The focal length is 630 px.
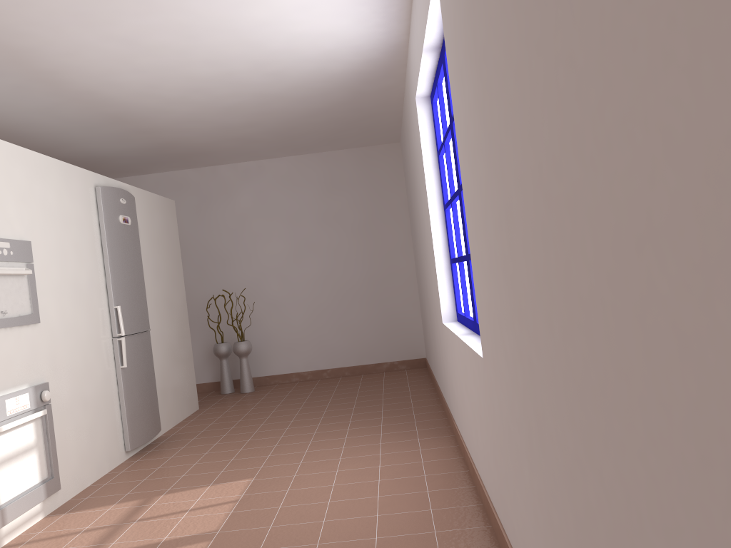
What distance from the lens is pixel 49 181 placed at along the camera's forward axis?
3.78m

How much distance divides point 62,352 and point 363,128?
3539mm

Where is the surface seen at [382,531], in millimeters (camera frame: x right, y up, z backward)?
(69, -1062, -2605)

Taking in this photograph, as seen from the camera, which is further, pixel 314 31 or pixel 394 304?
pixel 394 304

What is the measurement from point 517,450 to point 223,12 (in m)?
2.65

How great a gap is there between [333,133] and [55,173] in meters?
2.92

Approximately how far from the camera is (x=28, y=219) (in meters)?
3.51

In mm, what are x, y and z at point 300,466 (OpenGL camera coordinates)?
(-377, -1124, -3698)

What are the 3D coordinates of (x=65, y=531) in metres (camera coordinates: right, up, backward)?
(-1.45, -1.25, -3.07)

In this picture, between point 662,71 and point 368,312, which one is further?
point 368,312

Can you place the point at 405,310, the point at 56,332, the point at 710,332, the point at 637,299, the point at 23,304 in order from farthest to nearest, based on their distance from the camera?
the point at 405,310
the point at 56,332
the point at 23,304
the point at 637,299
the point at 710,332

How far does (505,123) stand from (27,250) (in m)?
2.95

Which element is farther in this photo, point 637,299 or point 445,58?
point 445,58

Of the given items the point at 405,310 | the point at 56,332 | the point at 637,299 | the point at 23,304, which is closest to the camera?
the point at 637,299

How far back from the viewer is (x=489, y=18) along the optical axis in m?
1.46

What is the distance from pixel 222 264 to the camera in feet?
23.2

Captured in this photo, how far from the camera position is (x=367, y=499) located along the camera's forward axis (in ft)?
9.85

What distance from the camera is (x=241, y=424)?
506cm

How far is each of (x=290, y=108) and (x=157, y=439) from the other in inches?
111

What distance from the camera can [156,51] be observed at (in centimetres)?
368

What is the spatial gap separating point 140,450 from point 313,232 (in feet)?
10.5

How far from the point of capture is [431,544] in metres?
2.43

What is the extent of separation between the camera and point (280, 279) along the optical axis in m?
7.05
